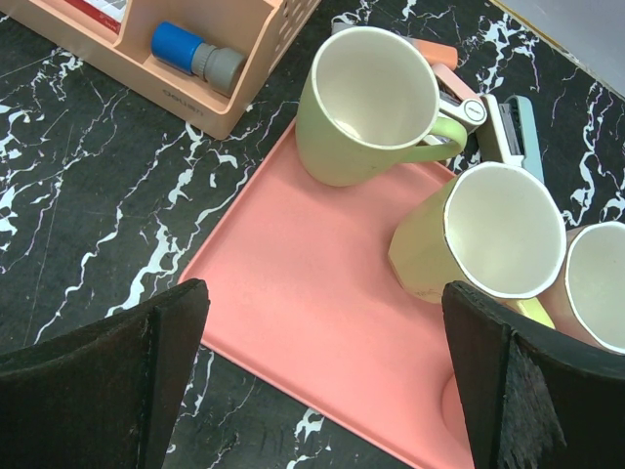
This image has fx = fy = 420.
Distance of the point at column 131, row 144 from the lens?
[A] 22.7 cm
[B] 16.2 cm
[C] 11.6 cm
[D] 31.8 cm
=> D
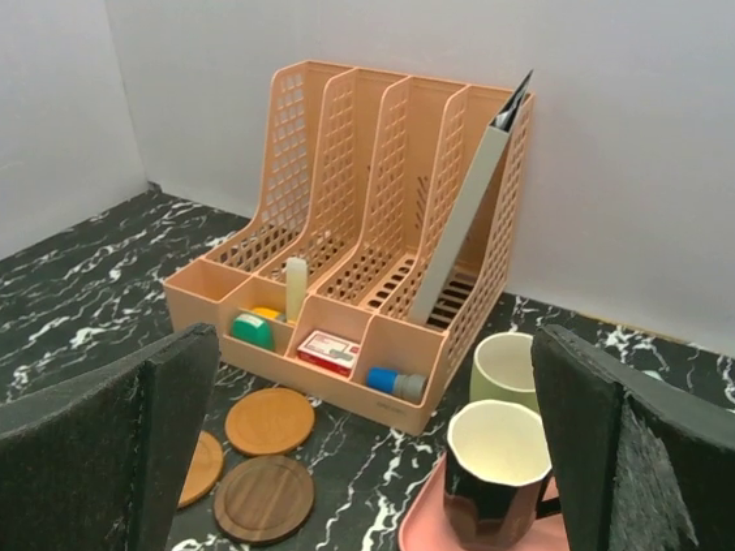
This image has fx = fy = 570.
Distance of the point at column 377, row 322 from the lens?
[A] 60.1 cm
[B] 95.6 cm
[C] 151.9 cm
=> A
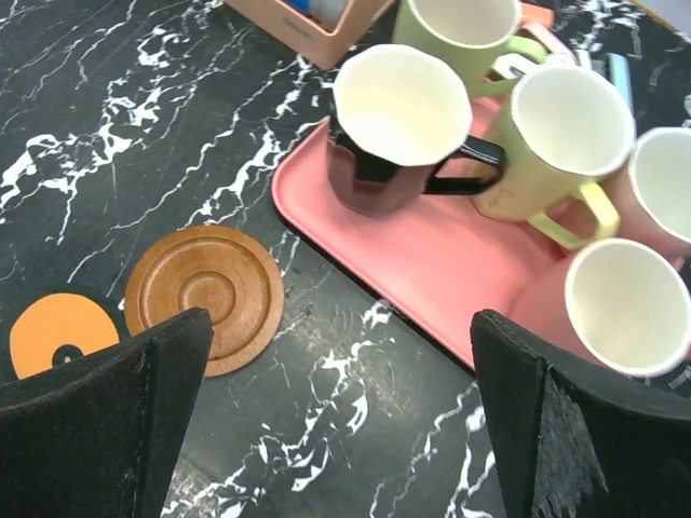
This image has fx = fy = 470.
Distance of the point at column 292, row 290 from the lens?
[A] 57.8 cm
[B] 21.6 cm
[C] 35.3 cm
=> C
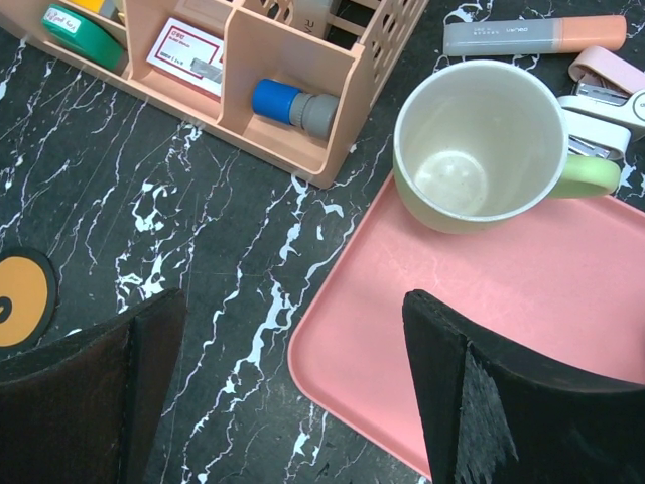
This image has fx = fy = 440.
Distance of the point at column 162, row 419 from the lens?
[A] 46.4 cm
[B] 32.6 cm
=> B
